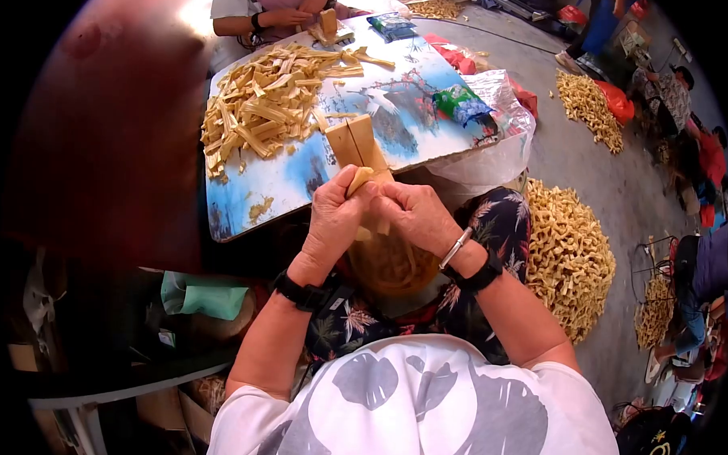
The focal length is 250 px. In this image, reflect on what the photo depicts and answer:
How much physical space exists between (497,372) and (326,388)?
0.630ft

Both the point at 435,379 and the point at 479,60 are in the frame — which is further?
the point at 479,60

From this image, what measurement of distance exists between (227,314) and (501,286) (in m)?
0.740

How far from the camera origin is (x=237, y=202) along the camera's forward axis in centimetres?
42.1

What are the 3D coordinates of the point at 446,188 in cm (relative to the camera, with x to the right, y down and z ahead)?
(22.8, -11.1, 65.8)

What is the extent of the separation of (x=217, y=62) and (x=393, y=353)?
1.913m

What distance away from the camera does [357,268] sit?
62.8 centimetres

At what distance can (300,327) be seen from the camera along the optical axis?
286 mm

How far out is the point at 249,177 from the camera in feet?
1.412

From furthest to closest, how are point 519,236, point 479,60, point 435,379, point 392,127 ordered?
point 479,60 → point 392,127 → point 519,236 → point 435,379

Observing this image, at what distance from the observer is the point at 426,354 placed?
300mm

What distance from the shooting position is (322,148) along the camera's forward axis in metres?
0.426

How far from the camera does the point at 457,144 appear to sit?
0.405 metres

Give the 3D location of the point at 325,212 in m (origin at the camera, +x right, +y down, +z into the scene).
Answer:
(-0.043, -0.018, 0.277)

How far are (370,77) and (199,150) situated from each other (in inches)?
15.98

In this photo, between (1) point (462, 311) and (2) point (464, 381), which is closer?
(2) point (464, 381)

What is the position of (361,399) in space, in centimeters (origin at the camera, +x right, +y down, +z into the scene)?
(-0.3, 16.7, 20.0)

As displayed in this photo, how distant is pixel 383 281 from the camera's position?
0.631 metres

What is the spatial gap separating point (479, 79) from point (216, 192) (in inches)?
27.62

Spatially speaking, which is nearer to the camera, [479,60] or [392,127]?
[392,127]

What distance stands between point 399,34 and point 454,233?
56.4 cm

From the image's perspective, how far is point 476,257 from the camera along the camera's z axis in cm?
26.4

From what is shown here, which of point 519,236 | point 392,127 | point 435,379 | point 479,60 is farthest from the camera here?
point 479,60
